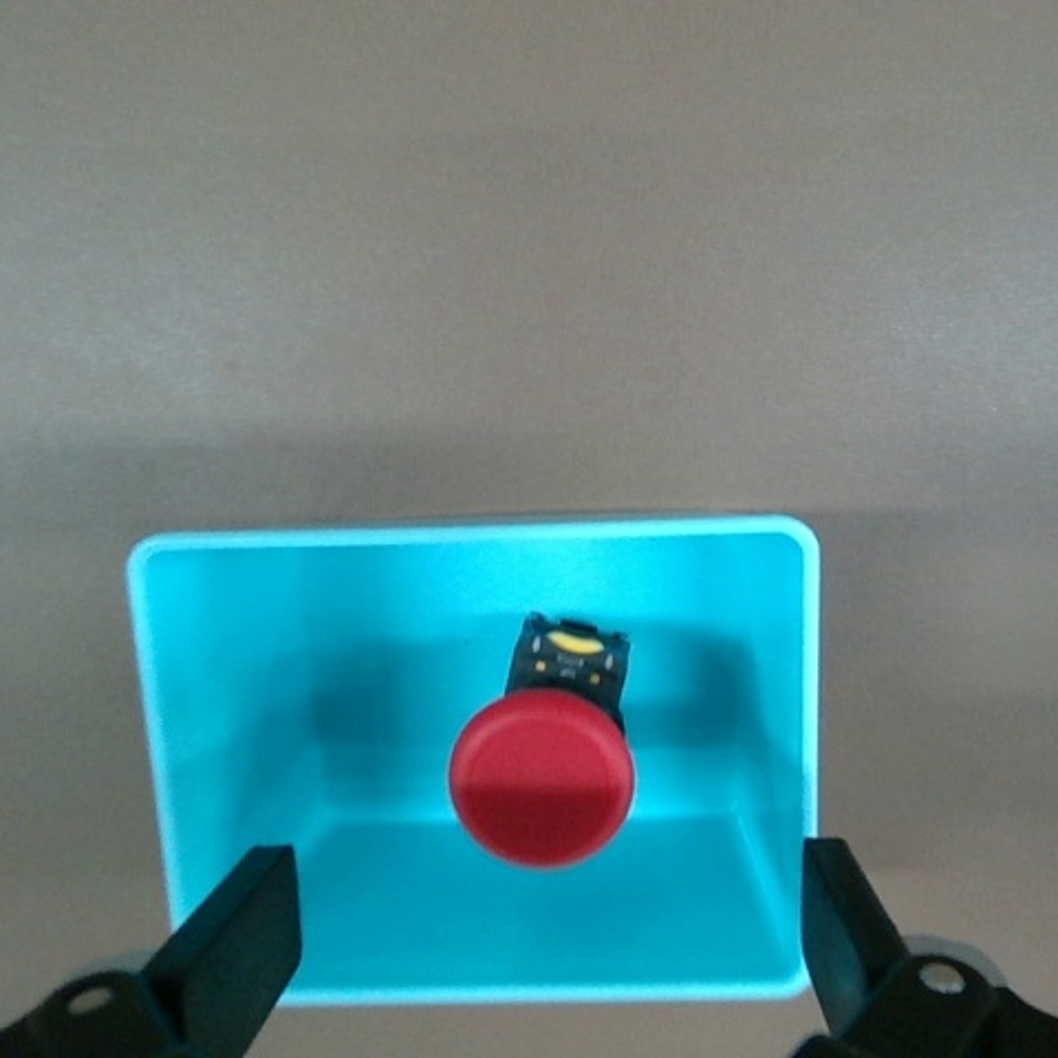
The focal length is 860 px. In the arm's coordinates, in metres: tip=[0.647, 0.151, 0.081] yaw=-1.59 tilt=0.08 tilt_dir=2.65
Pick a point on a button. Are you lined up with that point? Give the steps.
Button: pixel (538, 779)
Where the gripper would land: (560, 830)
Offset right in the picture: about -0.004 m
Offset up in the picture: about 0.012 m
Picture right, in the arm's axes = (cos(yaw), sin(yaw)) = (cos(-1.59), sin(-1.59)) = (-0.019, -1.000)
Picture up, in the arm's axes = (-sin(yaw), cos(yaw)) = (1.000, -0.019)
Move = offset right * picture right + offset up * picture up = -0.004 * (-0.019, -1.000) + 0.012 * (1.000, -0.019) = (0.012, 0.004) m
Goal = tip + move = (0.647, 0.151) + (0.012, 0.004) = (0.659, 0.155) m
Distance to move = sqrt(0.012^2 + 0.004^2) = 0.013 m
Lined up (within 0.02 m)? 0.013 < 0.02, so yes
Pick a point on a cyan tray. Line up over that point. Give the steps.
Cyan tray: pixel (228, 662)
Where the gripper would land: (560, 830)
Offset right in the picture: about -0.082 m
Offset up in the picture: about 0.028 m
Picture right, in the arm's axes = (cos(yaw), sin(yaw)) = (cos(-1.59), sin(-1.59)) = (-0.019, -1.000)
Picture up, in the arm's axes = (-sin(yaw), cos(yaw)) = (1.000, -0.019)
Move = offset right * picture right + offset up * picture up = -0.082 * (-0.019, -1.000) + 0.028 * (1.000, -0.019) = (0.030, 0.081) m
Goal = tip + move = (0.647, 0.151) + (0.030, 0.081) = (0.677, 0.232) m
Distance to move = sqrt(0.030^2 + 0.081^2) = 0.086 m
Lined up already (within 0.02 m)? 0.086 >= 0.02, so no
